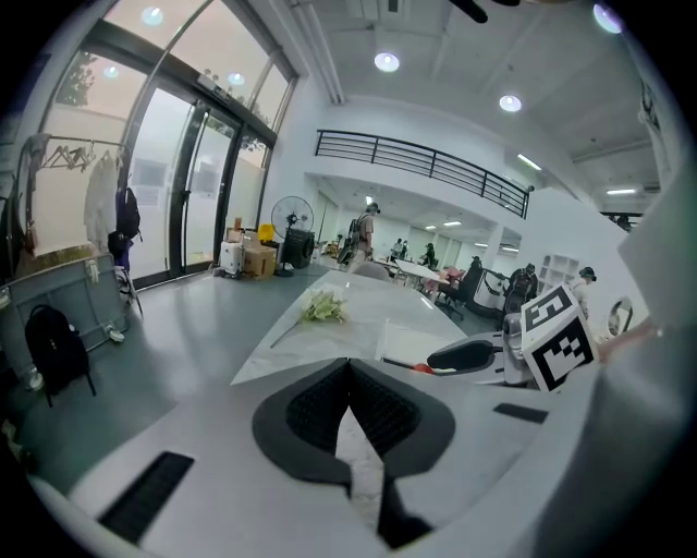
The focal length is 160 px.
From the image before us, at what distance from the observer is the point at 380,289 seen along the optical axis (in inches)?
36.82

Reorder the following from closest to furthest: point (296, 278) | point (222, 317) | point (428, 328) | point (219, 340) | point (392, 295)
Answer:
point (428, 328), point (392, 295), point (219, 340), point (222, 317), point (296, 278)

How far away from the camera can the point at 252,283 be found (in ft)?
7.87

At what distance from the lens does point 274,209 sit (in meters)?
2.76

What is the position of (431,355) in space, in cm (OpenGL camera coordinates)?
(12.7, -11.7, -22.0)

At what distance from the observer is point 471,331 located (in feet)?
8.01

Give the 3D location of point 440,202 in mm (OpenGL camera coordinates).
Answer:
(2491, 2064, -3851)

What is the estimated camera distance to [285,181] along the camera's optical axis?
10.644 feet

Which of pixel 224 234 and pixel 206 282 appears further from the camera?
pixel 224 234

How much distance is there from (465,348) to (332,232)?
26.156ft

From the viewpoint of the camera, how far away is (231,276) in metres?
2.21

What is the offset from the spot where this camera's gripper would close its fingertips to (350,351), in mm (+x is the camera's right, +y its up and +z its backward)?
(-2, -120, -262)

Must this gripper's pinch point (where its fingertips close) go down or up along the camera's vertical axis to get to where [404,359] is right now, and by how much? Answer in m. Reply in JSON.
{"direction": "down", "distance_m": 0.095}

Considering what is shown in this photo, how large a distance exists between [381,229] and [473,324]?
5463 millimetres

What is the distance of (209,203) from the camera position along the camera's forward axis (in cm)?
194.2

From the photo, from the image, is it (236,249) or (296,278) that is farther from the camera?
(296,278)

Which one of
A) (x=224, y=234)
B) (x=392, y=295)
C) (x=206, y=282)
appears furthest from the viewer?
(x=224, y=234)

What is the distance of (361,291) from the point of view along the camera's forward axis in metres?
0.82

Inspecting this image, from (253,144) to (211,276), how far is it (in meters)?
2.47

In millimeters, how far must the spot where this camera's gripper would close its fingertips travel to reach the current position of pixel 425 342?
309

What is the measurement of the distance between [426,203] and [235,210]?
491.9 cm

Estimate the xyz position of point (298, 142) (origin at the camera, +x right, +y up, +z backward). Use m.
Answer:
(-1.132, 3.175, -3.091)

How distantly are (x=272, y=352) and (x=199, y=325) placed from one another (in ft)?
5.26

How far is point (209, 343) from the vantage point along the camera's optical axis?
1113 mm

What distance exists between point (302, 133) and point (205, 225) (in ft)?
9.91

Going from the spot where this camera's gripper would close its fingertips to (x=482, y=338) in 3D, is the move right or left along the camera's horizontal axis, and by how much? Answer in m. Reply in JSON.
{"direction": "right", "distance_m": 0.179}
